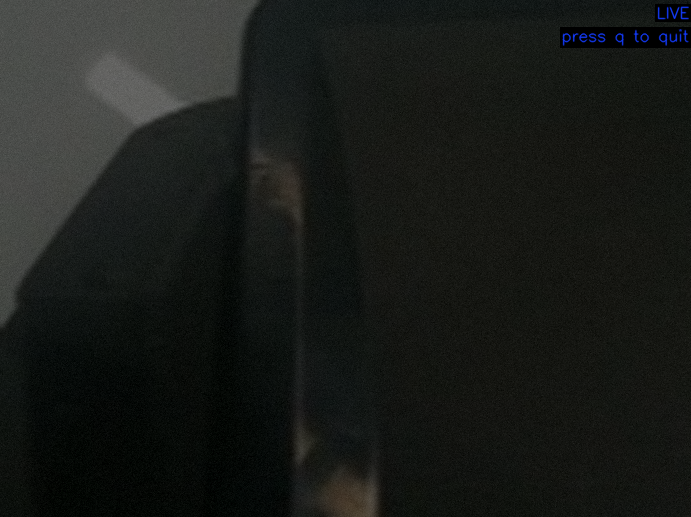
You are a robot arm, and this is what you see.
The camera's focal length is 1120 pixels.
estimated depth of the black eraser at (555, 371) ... 0.08 metres
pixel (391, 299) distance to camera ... 0.08 metres
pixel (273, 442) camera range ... 0.08 metres
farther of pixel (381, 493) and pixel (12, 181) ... Pixel (12, 181)
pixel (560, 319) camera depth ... 0.08 metres
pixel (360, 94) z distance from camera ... 0.09 metres
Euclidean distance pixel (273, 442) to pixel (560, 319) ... 0.02 metres
